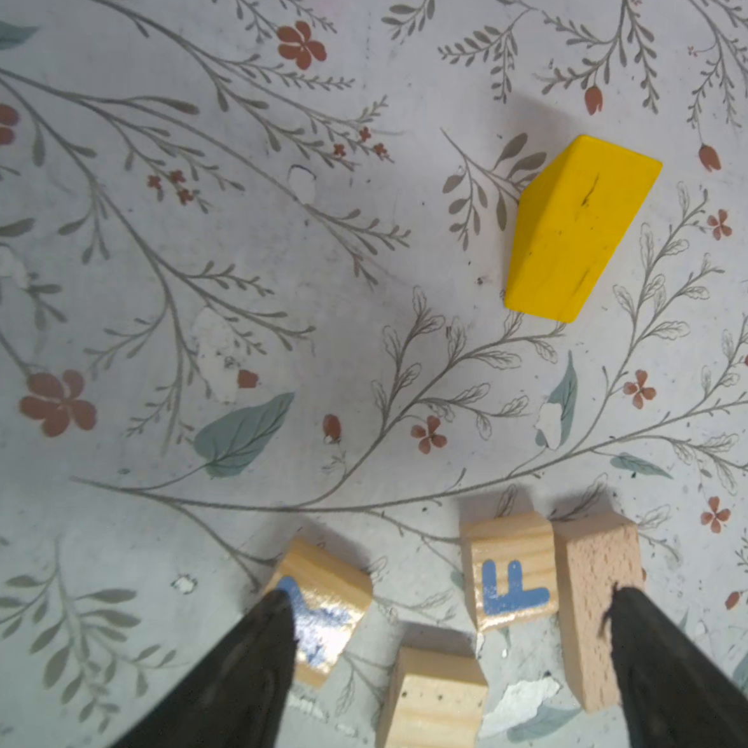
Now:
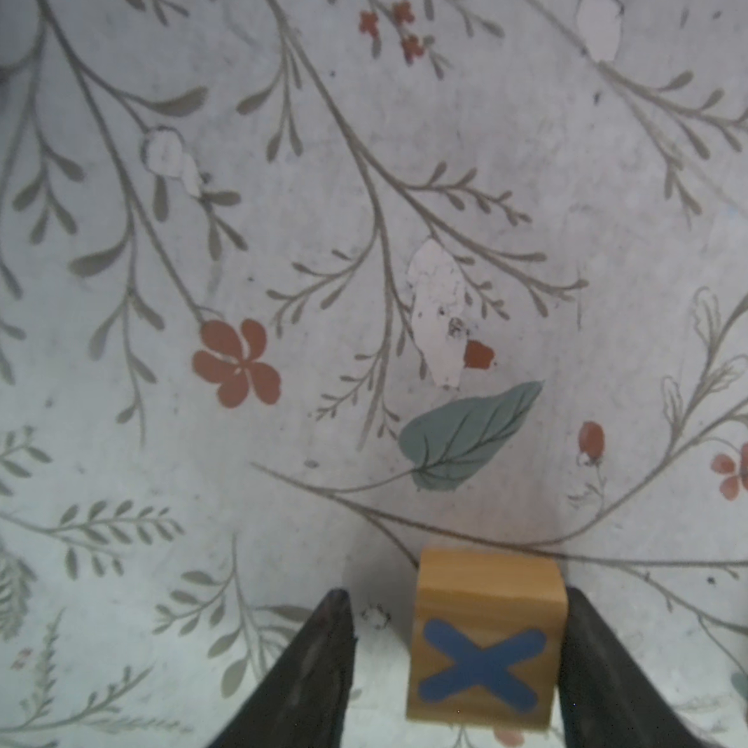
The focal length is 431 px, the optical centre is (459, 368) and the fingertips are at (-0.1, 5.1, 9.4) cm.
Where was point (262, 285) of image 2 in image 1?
[79, 345]
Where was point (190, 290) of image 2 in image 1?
[19, 353]
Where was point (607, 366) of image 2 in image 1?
[336, 378]
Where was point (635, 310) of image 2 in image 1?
[348, 342]
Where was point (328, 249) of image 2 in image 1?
[131, 318]
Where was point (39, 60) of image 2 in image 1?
out of view
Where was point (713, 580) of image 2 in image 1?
[426, 509]
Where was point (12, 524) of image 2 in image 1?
out of view
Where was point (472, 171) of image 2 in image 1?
[232, 265]
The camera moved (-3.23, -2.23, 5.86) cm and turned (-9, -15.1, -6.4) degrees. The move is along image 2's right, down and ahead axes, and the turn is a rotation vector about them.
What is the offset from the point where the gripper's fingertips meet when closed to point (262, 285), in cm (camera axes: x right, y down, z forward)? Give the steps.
Same point in image 1: (79, 345)
Lens distortion: small
With the camera's turn undone = (79, 345) rotated by (9, 15.1, 6.4) degrees = (247, 254)
Disparity in y = 254 - 285 = -31 px
Pixels from centre = 254 - 368 = -114 px
Depth = (focal length * move down - pixels from centre * move ahead) / disparity = (431 * (-2.23) - (-114) * 5.86) / (-31) = (-961.13 - (-668.04)) / (-31) = -293.09 / (-31) = 9.5 cm
Right of the camera = (x - centre x) * depth / focal length = (262 - 459) * 9.5 / 431 = -4.3 cm
Down from the camera = (y - centre y) * depth / focal length = (285 - 368) * 9.5 / 431 = -1.8 cm
Offset = (right, down, depth) - fingertips = (-4.3, -1.8, 9.5) - (-0.1, 5.1, 9.4) = (-4.2, -6.9, 0.1) cm
Is that point where the fingertips would close? no
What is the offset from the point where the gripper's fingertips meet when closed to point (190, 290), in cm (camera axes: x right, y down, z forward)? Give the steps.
Same point in image 1: (19, 353)
Lens distortion: small, but non-square pixels can throw off triangulation
Depth by eye: about 8.8 cm
Right of the camera = (x - centre x) * depth / focal length = (190 - 459) * 8.8 / 431 = -5.5 cm
Down from the camera = (y - centre y) * depth / focal length = (290 - 368) * 8.8 / 431 = -1.6 cm
Offset = (right, down, depth) - fingertips = (-5.5, -1.6, 8.8) - (-0.1, 5.1, 9.4) = (-5.4, -6.7, -0.6) cm
Is that point where the fingertips would close? no
